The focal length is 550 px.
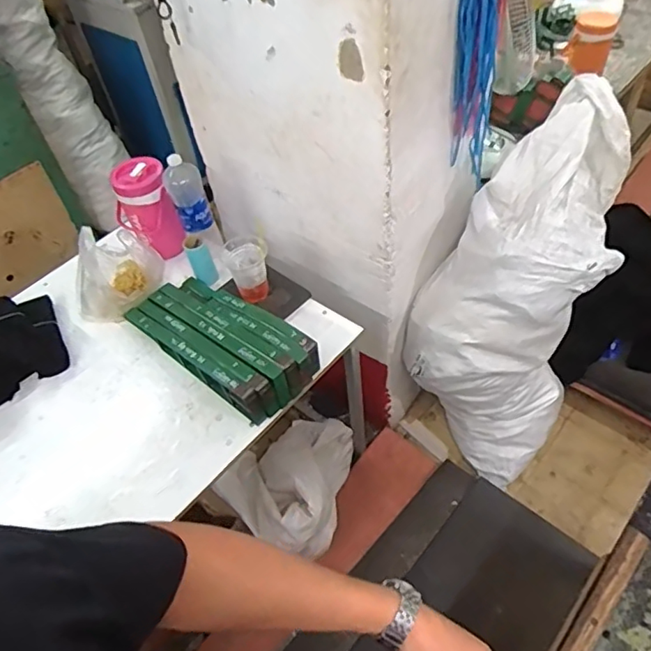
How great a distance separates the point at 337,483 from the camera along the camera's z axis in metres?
1.69

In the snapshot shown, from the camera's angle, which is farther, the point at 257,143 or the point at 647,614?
the point at 257,143

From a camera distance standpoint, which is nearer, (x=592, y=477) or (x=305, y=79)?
(x=305, y=79)

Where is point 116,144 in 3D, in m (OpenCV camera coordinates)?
(-0.953, -0.823, 2.486)

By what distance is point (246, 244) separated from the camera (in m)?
1.31

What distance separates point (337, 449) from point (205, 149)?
0.95 metres

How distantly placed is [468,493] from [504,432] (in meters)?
0.23

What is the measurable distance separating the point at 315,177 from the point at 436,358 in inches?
22.75

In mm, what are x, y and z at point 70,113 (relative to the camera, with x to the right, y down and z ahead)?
(-1086, -900, 2324)

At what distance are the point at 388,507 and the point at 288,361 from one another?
0.75m

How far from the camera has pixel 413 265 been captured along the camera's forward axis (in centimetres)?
147.3

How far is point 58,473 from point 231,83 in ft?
3.11

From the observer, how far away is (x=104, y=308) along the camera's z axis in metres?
1.33

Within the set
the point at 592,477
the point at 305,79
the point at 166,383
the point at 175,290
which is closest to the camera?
the point at 305,79

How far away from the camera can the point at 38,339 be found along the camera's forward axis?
1306mm

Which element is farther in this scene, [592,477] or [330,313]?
[592,477]

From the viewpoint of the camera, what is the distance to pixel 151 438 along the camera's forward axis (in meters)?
1.18

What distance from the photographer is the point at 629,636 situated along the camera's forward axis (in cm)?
60.1

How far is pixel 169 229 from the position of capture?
1.46m

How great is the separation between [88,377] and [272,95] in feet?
2.56

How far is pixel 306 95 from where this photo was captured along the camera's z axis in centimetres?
112.4

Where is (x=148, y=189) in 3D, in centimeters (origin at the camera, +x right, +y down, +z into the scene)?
(-44.8, -34.2, 138.0)

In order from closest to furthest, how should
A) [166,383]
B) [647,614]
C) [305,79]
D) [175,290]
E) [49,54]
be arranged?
[647,614]
[305,79]
[166,383]
[175,290]
[49,54]
